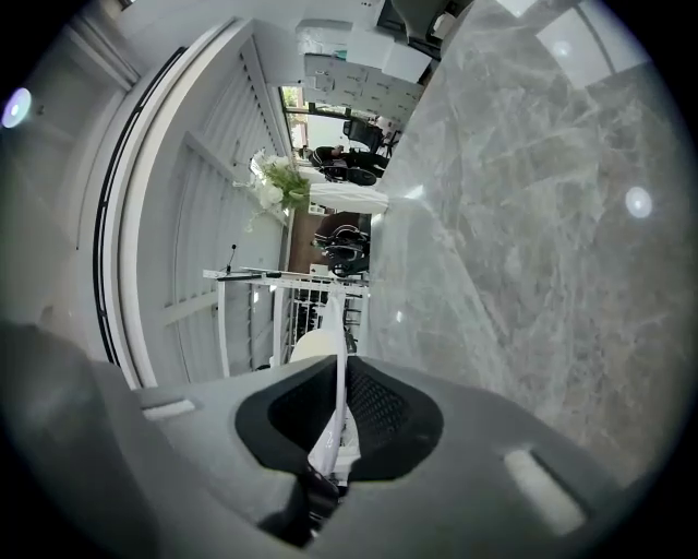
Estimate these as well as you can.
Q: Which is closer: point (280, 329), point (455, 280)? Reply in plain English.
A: In this photo, of point (280, 329) and point (455, 280), the one closer to the camera is point (455, 280).
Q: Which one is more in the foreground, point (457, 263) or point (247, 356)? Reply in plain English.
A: Comparing point (457, 263) and point (247, 356), the smaller distance from the camera belongs to point (457, 263).
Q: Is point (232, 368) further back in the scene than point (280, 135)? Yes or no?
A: No
